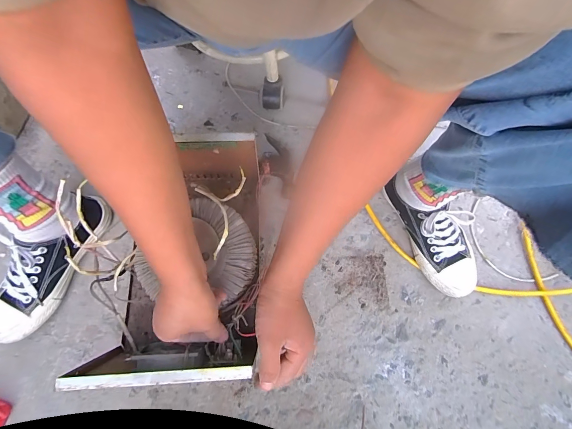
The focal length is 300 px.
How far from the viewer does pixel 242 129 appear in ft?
2.04

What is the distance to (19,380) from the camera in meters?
0.47

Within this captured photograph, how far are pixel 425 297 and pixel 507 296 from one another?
14.4cm

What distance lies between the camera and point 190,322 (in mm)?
322

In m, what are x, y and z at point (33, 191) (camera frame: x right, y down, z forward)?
(-0.349, -0.032, 0.419)

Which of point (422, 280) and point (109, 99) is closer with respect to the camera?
point (109, 99)

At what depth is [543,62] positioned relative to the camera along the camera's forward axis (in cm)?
17.9

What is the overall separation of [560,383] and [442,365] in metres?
0.19

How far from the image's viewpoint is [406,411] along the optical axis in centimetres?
47.5

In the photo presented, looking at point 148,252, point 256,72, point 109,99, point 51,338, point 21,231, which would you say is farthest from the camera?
point 256,72

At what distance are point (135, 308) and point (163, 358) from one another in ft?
0.57

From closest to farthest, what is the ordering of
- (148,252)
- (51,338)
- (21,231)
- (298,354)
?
(148,252) < (298,354) < (21,231) < (51,338)

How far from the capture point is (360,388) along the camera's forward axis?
19.08 inches

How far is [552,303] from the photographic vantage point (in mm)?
529

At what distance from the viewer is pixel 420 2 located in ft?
0.46

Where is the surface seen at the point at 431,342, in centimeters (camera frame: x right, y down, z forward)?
(24.3, 21.5, 50.7)

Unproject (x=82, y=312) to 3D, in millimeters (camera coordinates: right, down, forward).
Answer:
(-341, 164, 507)

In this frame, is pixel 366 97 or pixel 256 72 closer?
pixel 366 97

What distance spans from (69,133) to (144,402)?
0.44 m

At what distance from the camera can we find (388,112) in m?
0.23

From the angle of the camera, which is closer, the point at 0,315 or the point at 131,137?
the point at 131,137

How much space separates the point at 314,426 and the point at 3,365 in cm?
49.9
